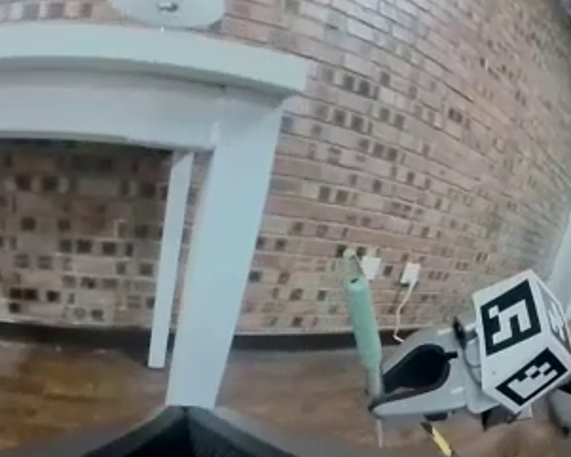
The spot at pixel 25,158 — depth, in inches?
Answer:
22.0 inches
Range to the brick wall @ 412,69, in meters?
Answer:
1.031 meters
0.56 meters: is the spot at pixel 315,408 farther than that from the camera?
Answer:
yes
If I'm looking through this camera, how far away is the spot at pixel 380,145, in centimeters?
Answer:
104.6 centimeters
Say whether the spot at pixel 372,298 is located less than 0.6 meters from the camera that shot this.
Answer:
no
